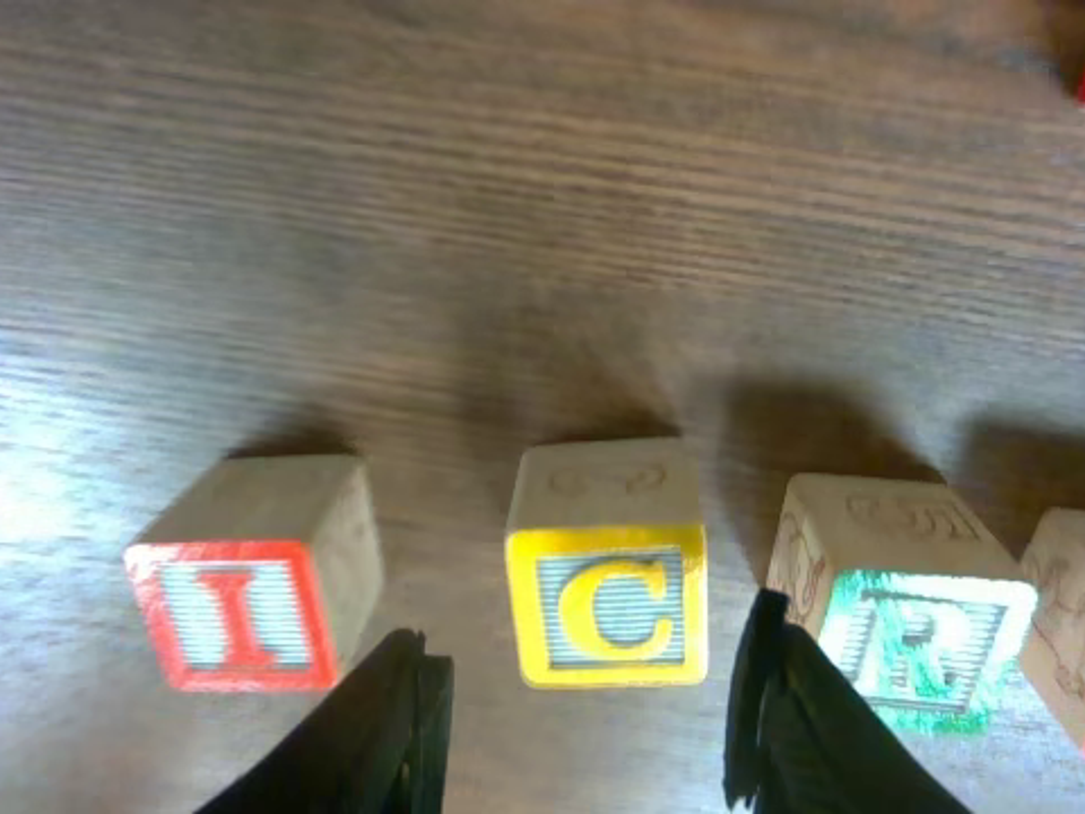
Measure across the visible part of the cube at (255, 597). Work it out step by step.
True size ≈ 4.1 cm
Edges: (248, 460), (261, 691)
Size in the image = √((261 − 248)² + (691 − 460)²) = 231 px
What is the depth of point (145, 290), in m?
0.13
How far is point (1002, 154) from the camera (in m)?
0.11
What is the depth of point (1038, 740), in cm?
15.6
